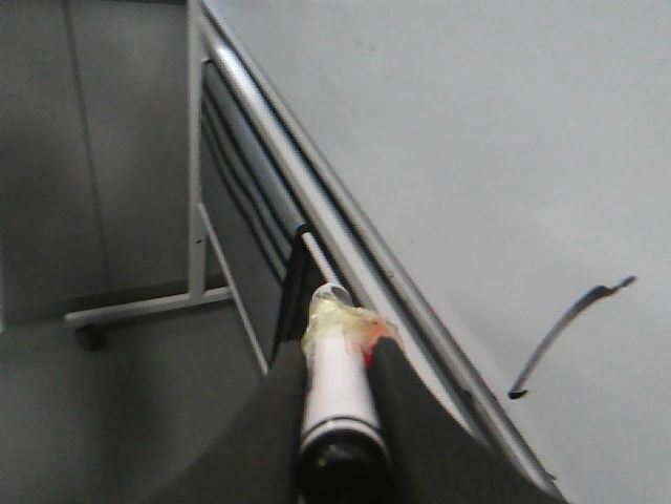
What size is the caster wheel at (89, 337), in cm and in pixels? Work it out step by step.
Physical size: about 5.9 cm
Endpoints: (85, 327), (96, 350)
Apparent size = sqrt((96 - 85)^2 + (350 - 327)^2) = 25 px
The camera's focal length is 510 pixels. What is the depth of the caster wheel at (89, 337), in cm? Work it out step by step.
Distance from the camera = focal length * physical size / apparent size = 510 * 5.9 / 25 = 120.4 cm
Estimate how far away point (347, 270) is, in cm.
45.6
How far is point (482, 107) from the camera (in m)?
0.285
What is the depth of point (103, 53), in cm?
79.1
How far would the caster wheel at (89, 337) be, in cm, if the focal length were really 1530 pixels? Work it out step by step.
Distance from the camera = focal length * physical size / apparent size = 1530 * 5.9 / 25 = 361.1 cm
